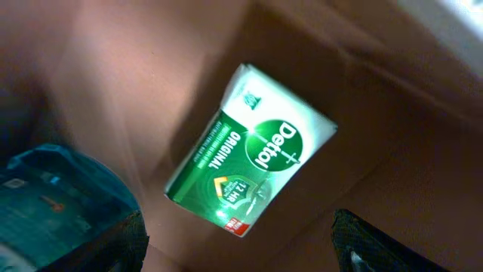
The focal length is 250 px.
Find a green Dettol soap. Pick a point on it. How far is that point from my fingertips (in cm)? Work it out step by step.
Where the fingertips would meet: pixel (239, 223), depth: about 9.5 cm
Green Dettol soap: pixel (267, 132), depth: about 11.8 cm
Ahead = object depth - fingertip depth = 11.8 - 9.5 = 2.3 cm
Right of the fingertips: about 1.3 cm
Down from the fingertips: about -3.6 cm
Total distance = sqrt(ahead^2 + right^2 + down^2) = sqrt(2.3^2 + 1.3^2 + (-3.6)^2) = 4.5 cm
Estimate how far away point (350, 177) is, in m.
0.152
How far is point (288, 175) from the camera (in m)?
0.125
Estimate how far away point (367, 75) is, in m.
0.131
